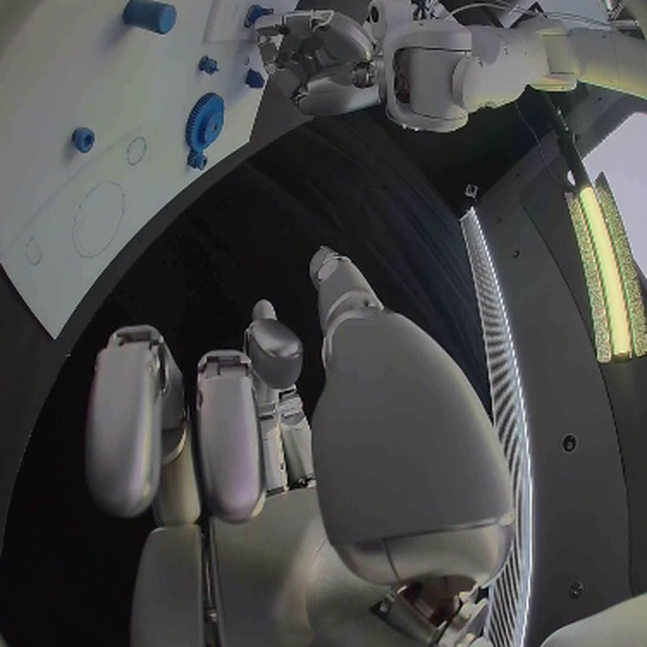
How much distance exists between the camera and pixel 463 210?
269.9 centimetres

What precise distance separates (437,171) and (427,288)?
1948mm

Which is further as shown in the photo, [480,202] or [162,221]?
[480,202]

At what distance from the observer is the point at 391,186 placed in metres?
1.60

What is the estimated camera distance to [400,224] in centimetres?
140.6

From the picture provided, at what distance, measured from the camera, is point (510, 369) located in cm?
132.2

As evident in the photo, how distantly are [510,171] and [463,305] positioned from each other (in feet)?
6.36

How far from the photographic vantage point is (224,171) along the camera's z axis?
378mm

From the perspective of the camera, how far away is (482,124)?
6.451 feet

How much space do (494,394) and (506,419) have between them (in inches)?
7.30

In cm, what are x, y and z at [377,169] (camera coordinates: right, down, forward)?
(39.7, -92.6, 158.3)

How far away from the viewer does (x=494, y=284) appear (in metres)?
1.78

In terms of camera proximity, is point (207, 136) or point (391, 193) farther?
point (391, 193)

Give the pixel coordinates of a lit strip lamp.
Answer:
[603, 246]

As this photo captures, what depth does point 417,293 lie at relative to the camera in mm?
1221

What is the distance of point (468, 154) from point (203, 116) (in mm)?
3134

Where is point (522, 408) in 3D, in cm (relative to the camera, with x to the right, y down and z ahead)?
(128.1, 41.0, 112.4)

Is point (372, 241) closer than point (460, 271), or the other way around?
point (372, 241)
